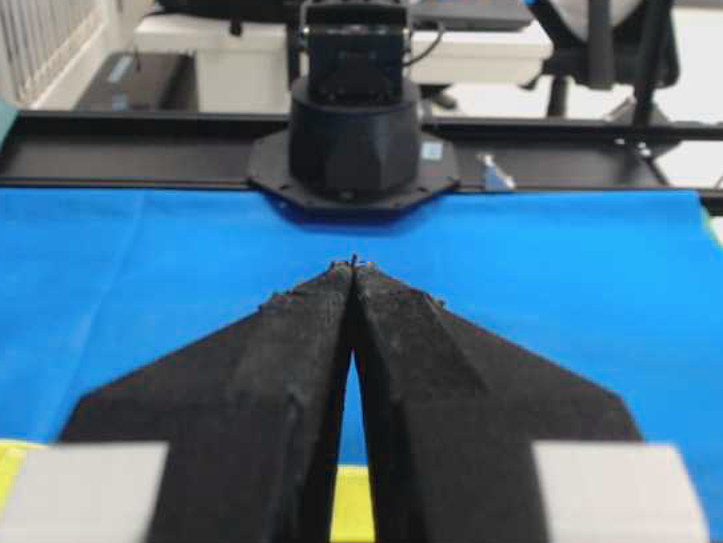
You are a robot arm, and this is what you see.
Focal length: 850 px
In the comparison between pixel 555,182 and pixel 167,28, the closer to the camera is pixel 555,182.
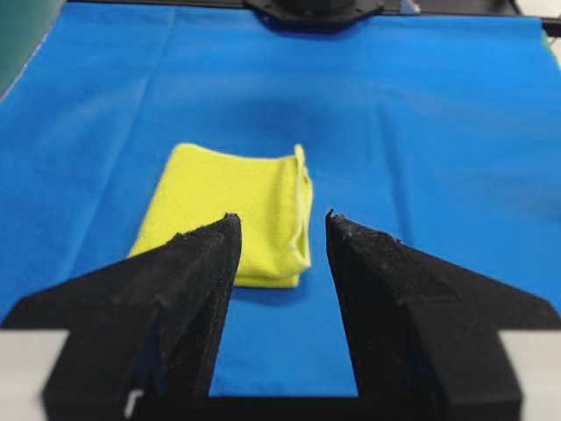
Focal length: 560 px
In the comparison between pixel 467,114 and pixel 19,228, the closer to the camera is pixel 19,228.
